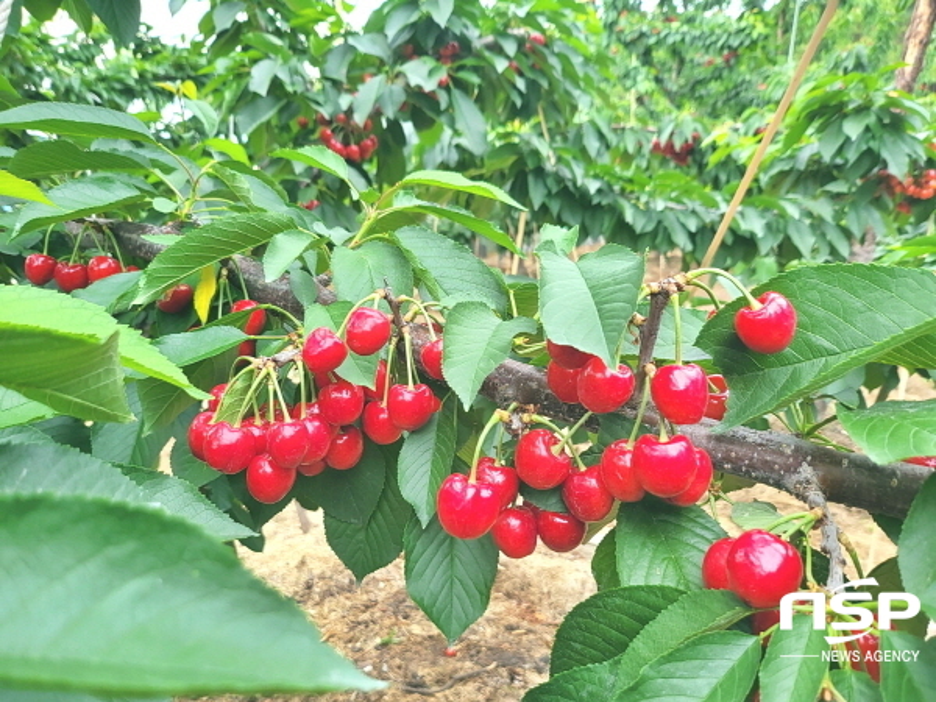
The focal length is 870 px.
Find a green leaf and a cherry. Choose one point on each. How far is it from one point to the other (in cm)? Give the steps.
Green leaf: at (208, 248), depth ≈ 40.2 cm
Cherry: at (763, 568), depth ≈ 28.2 cm
Offset in the image plane ≈ 24.5 cm
Depth offset = 40.2 − 28.2 = 12.0 cm
Total distance = √(offset in the image plane² + depth offset²) = √(24.5² + 12.0²) = 27.3 cm
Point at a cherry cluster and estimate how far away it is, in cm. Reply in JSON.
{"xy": [72, 270], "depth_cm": 53.4}
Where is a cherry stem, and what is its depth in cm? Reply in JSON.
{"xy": [482, 437], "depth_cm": 34.7}
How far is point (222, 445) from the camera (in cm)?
36.1
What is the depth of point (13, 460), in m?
0.261
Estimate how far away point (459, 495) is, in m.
0.339
